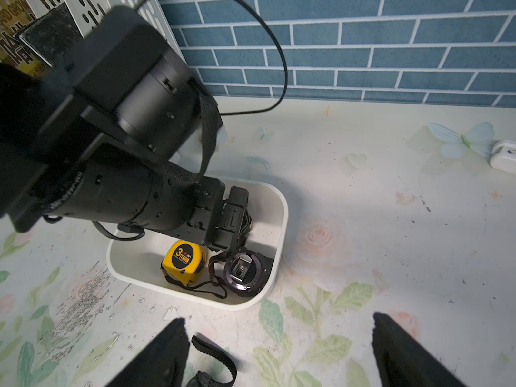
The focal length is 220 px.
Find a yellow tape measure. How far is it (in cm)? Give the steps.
Pixel: (184, 261)
Opposite edges: (168, 251), (201, 270)
Apparent span = √((201 - 168)² + (270 - 251)²) = 38 px
True span ≈ 6.0 cm
Distance = focal length · true span / apparent span = 220 · 6.0 / 38 = 34.7 cm
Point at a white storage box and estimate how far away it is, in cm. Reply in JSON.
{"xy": [134, 258], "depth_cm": 33.5}
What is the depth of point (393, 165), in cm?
38.6
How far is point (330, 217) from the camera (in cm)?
35.4
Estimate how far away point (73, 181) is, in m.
0.118
